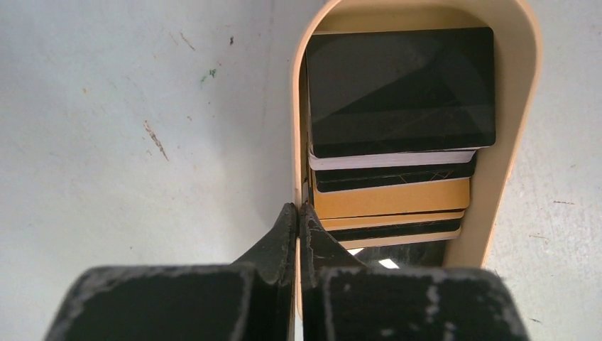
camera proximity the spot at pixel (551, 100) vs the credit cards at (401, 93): the credit cards at (401, 93)
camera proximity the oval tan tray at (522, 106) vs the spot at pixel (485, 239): the oval tan tray at (522, 106)
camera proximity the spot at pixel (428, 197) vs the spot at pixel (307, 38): the spot at pixel (307, 38)
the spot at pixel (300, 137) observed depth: 154 millimeters
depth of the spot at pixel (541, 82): 167 millimeters
